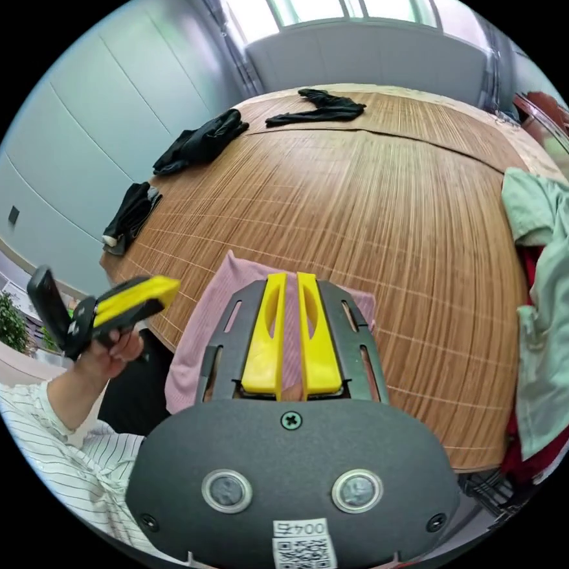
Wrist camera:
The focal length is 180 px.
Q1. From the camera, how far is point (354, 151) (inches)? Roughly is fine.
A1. approx. 18 inches

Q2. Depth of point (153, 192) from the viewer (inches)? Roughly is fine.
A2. approx. 29 inches

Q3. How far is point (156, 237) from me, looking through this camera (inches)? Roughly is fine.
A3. approx. 24 inches

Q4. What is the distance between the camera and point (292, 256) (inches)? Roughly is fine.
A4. approx. 15 inches

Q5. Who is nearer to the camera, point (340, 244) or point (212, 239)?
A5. point (340, 244)

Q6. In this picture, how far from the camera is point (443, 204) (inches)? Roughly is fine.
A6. approx. 12 inches

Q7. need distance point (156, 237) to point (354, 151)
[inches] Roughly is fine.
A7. approx. 31 inches

